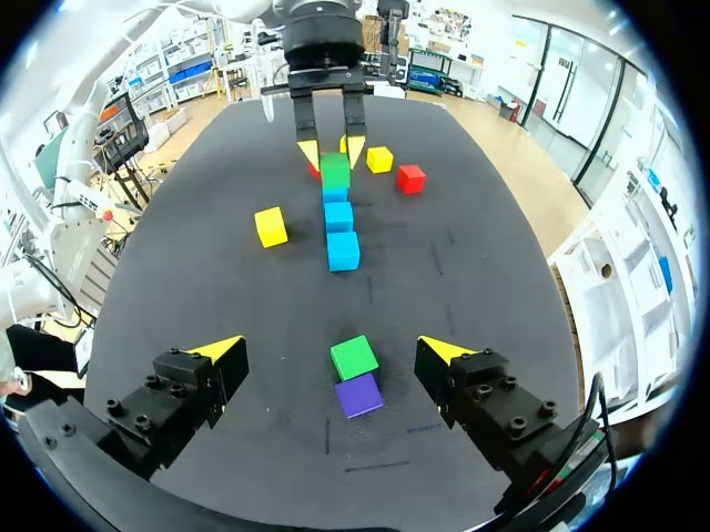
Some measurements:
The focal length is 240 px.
(1) Which is farther from the spot the photo was taken from, point (171,203) or point (215,428)? Tell me briefly.
Solution: When point (171,203) and point (215,428) are compared by camera distance, the farther is point (171,203).
(2) Now find how far point (215,428) is from point (454,204). Tell me briefly.
Solution: The distance of point (454,204) from point (215,428) is about 41.0 centimetres.
(3) 17 centimetres: is point (454,204) farther than that from the camera? Return a boolean.
Solution: true
(4) Does point (486,96) sit beyond the 600 centimetres mark from the camera? Return a boolean.
Solution: false
(5) Order point (396,223) and point (387,68) by distance to the camera: which is closest? Tell me briefly.
Solution: Comparing point (396,223) with point (387,68), the nearer to the camera is point (396,223).
(6) Say the depth of point (531,217). Tell me briefly.
Solution: The range from the camera to point (531,217) is 143.4 centimetres.
(7) How far does point (171,203) sit from point (531,217)? Tell me briefly.
Solution: Going straight from point (531,217) to point (171,203) covers 219.4 centimetres.
(8) Estimate the real-world distance between point (387,68) and point (486,96). Tell me briefly.
Solution: Going straight from point (387,68) to point (486,96) covers 329.4 centimetres.
